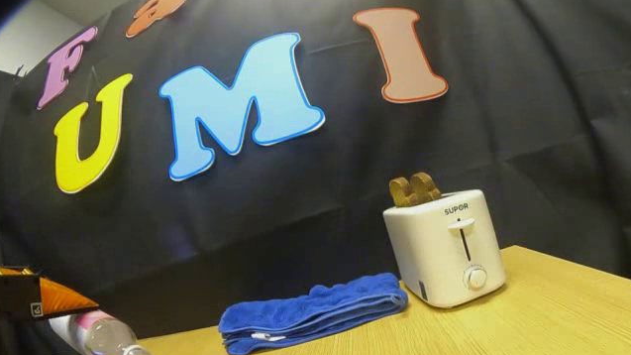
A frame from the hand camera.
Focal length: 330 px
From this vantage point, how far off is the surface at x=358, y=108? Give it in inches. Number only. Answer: 27.8
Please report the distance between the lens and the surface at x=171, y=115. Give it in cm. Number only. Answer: 74.7
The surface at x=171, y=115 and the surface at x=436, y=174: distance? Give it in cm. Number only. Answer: 66.5
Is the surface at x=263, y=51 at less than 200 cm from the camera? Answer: yep
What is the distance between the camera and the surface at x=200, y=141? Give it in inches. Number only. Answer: 28.4
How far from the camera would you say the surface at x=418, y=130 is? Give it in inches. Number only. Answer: 27.4
